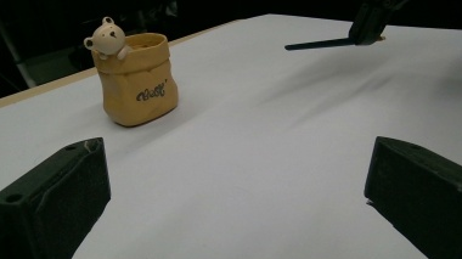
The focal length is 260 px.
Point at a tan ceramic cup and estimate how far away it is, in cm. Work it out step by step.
Location: (139, 84)
Edges: (103, 87), (170, 72)
Span in the image = sqrt((170 - 103)**2 + (87 - 72)**2) = 69 px
Actual span ~ 7.1 cm
Distance = focal length * actual span / span in the image = 260 * 7.1 / 69 = 26.8 cm
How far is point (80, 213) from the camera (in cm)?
7.5
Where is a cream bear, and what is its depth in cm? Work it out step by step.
Location: (106, 41)
Edges: (100, 54), (121, 29)
Span in the image = sqrt((121 - 100)**2 + (54 - 29)**2) = 33 px
Actual span ~ 2.9 cm
Distance = focal length * actual span / span in the image = 260 * 2.9 / 33 = 22.8 cm
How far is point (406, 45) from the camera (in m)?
0.42
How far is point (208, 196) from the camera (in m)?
0.20
